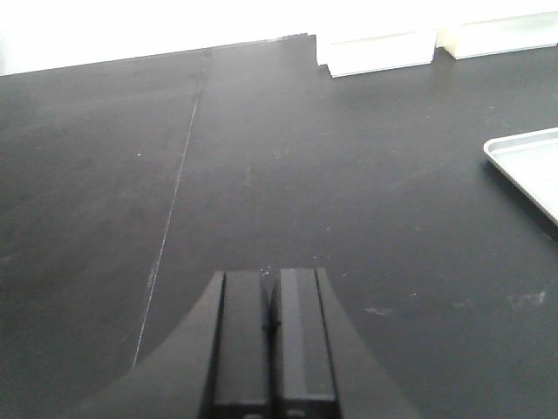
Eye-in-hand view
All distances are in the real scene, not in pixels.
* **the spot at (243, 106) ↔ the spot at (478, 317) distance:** 37 centimetres
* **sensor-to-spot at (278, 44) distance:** 71 centimetres
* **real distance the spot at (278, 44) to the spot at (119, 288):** 52 centimetres
